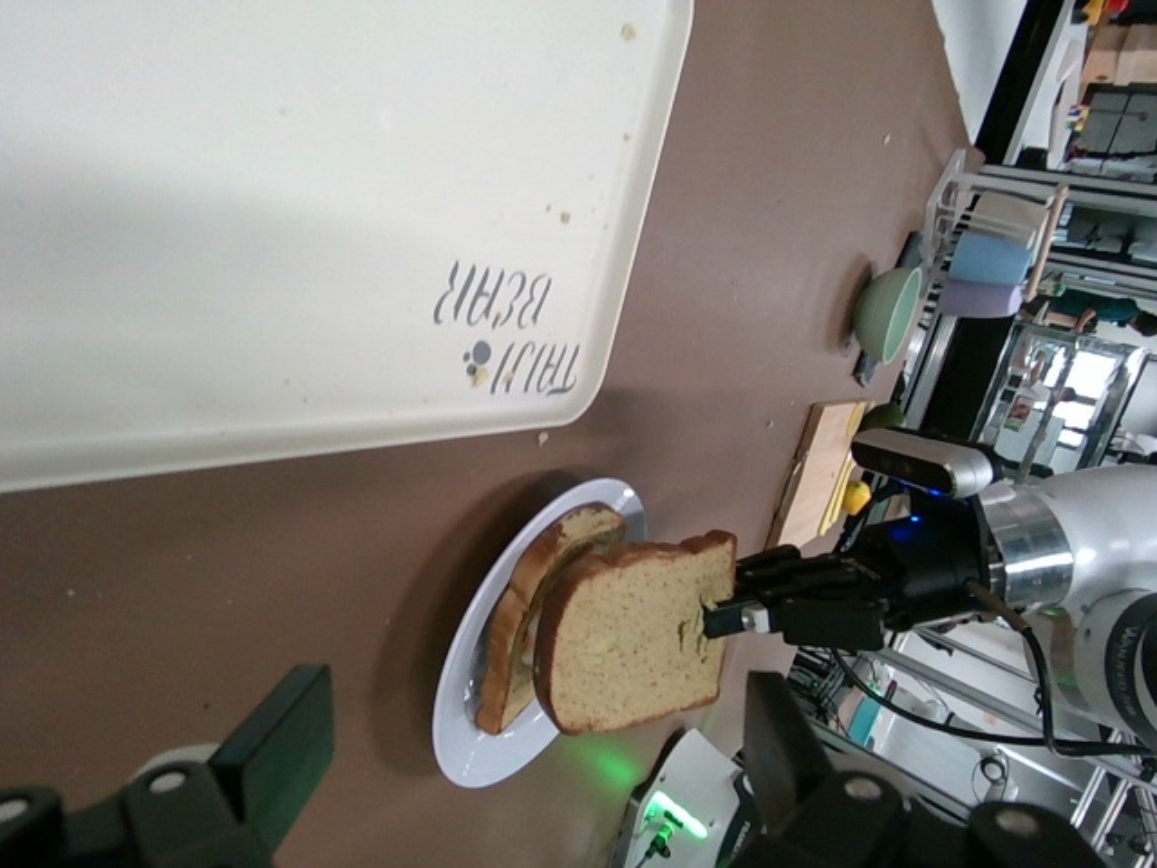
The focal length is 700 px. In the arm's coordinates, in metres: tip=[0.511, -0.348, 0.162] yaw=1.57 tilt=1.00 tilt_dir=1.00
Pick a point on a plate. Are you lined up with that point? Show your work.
Plate: at (476, 758)
Spot straight below the gripper: (179, 471)
Error right in the picture ~ 0.090 m
Error up in the picture ~ -0.261 m
Picture right, in the arm's axes = (cos(yaw), sin(yaw)) = (cos(1.57), sin(1.57)) = (0.001, 1.000)
Picture up, in the arm's axes = (-sin(yaw), cos(yaw)) = (-1.000, 0.001)
Move = error right * picture right + error up * picture up = 0.090 * (0.001, 1.000) + (-0.261) * (-1.000, 0.001) = (0.261, 0.090) m
Target = tip + move = (0.511, -0.348) + (0.261, 0.090) = (0.772, -0.258) m
Distance to move = sqrt(0.261**2 + 0.090**2) = 0.276 m
Lined up (within 0.02 m)? 0.276 >= 0.02, so no
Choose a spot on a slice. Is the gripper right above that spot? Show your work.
Slice: at (624, 655)
Spot straight below the gripper: (179, 471)
Error right in the picture ~ 0.166 m
Error up in the picture ~ -0.197 m
Picture right, in the arm's axes = (cos(yaw), sin(yaw)) = (cos(1.57), sin(1.57)) = (0.001, 1.000)
Picture up, in the arm's axes = (-sin(yaw), cos(yaw)) = (-1.000, 0.001)
Move = error right * picture right + error up * picture up = 0.166 * (0.001, 1.000) + (-0.197) * (-1.000, 0.001) = (0.197, 0.166) m
Target = tip + move = (0.511, -0.348) + (0.197, 0.166) = (0.708, -0.182) m
Distance to move = sqrt(0.197**2 + 0.166**2) = 0.258 m
Lined up (within 0.02 m)? 0.258 >= 0.02, so no
